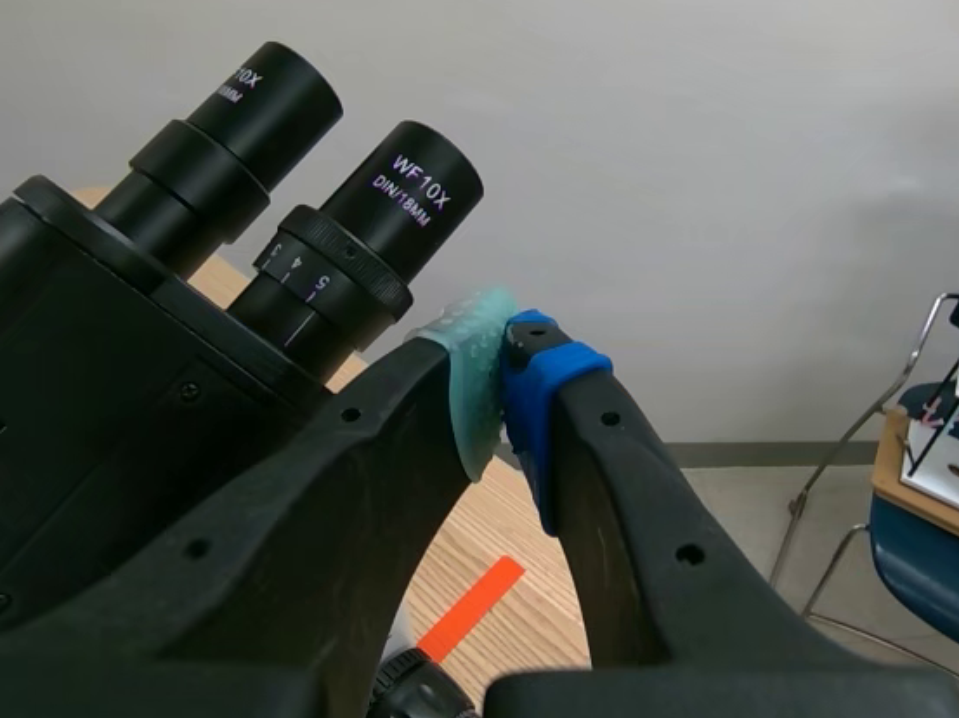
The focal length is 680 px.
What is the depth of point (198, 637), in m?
0.06
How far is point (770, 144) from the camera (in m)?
1.06
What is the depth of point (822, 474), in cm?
157.9
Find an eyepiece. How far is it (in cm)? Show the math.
Location: (411, 186)
Opposite edges: (305, 206), (411, 278)
Span in the image = sqrt((411 - 305)**2 + (278 - 206)**2) = 128 px
Real span ~ 2.9 cm
Distance from the camera = focal length * real span / span in the image = 680 * 2.9 / 128 = 15.4 cm
